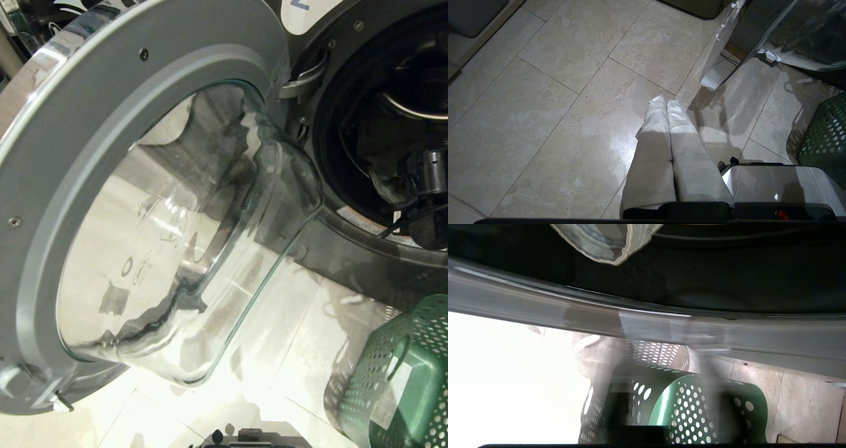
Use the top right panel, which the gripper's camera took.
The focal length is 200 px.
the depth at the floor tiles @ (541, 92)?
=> 83.1 centimeters
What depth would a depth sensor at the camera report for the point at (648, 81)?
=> 85.7 centimeters
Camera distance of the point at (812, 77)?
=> 86.5 centimeters
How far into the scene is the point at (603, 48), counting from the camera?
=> 89.1 centimeters
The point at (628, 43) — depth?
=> 90.2 centimeters
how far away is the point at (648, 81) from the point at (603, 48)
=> 25.5 centimeters
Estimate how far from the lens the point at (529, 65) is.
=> 85.7 centimeters
